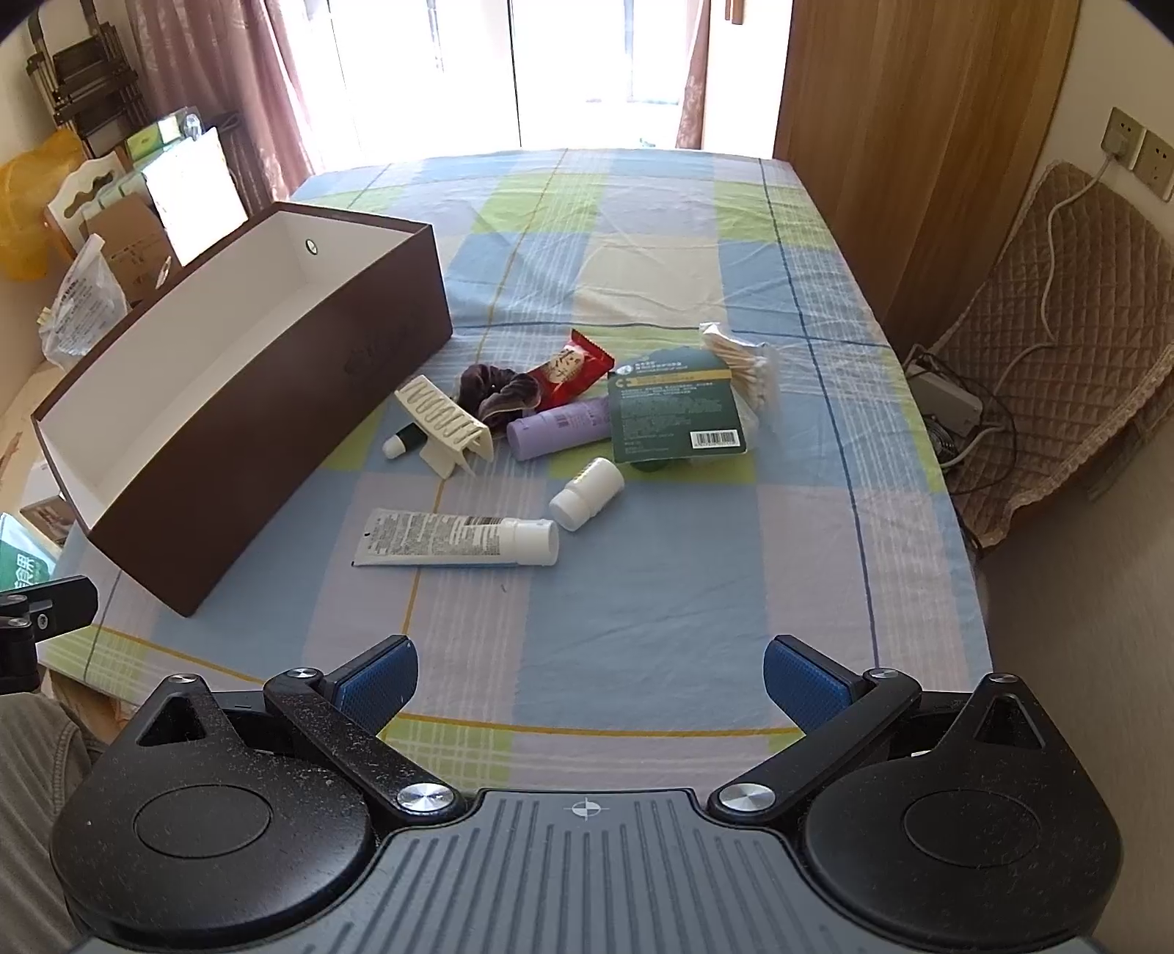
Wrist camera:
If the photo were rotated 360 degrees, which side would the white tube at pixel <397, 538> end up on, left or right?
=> left
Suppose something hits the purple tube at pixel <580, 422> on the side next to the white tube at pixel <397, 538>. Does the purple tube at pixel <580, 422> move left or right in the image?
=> right
